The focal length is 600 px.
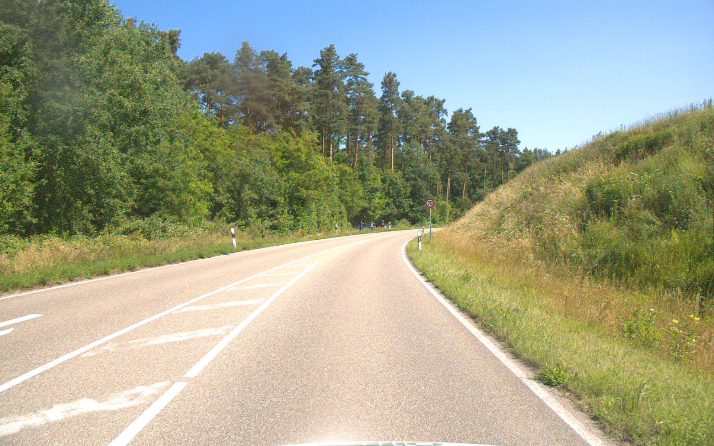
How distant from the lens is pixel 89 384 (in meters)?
5.58

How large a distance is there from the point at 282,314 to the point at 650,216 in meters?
13.2

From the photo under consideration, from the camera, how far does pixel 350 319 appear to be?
956cm

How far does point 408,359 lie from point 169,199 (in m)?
30.2

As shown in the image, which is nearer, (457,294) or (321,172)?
(457,294)

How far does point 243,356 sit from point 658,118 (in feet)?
87.7

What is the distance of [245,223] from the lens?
4543 centimetres

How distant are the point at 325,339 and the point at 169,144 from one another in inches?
1422

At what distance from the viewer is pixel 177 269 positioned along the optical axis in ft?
59.3

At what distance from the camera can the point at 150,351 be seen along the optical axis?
6.97 metres

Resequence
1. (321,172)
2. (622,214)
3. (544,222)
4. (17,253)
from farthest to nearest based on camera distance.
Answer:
(321,172)
(544,222)
(622,214)
(17,253)

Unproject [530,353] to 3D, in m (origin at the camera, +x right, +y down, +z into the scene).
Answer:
(1.89, 1.44, 6.77)

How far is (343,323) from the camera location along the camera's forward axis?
356 inches

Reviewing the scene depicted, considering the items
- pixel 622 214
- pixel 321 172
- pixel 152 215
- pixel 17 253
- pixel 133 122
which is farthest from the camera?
pixel 321 172

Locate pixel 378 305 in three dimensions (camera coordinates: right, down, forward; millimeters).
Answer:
(276, 1500, 10936)

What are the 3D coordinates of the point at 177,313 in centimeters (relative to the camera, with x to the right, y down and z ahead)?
(-299, 145, 970)

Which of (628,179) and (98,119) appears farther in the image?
(98,119)

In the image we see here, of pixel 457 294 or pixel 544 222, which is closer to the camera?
pixel 457 294

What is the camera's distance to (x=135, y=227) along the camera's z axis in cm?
3056

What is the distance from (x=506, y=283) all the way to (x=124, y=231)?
69.3 ft

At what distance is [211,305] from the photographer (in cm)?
1064

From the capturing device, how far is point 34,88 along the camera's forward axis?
81.2 feet

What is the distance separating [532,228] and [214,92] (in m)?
59.5
